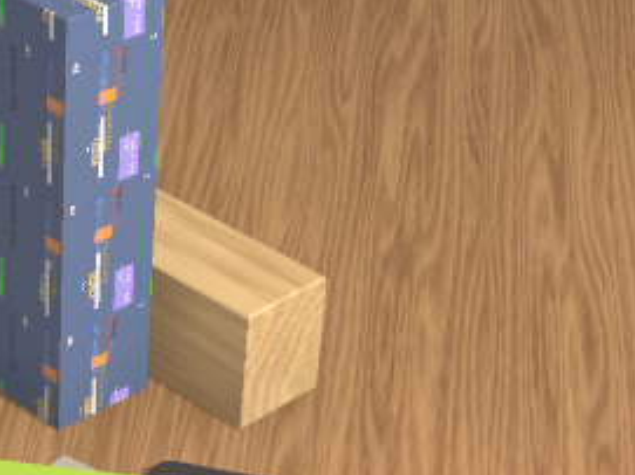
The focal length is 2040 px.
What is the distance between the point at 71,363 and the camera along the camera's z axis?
1013 millimetres

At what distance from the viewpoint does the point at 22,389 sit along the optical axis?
3.406ft

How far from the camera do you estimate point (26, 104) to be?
0.955m

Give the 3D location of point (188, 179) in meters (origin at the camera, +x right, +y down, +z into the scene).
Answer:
(-0.080, -0.036, 1.267)

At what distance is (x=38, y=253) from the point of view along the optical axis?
0.988 metres

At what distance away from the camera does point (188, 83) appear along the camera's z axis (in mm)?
1383

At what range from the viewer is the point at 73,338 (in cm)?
100.6

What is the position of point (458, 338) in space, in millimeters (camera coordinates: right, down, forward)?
(78, 56, 1135)

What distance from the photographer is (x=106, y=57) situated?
94.2 centimetres

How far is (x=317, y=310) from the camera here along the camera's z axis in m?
1.052
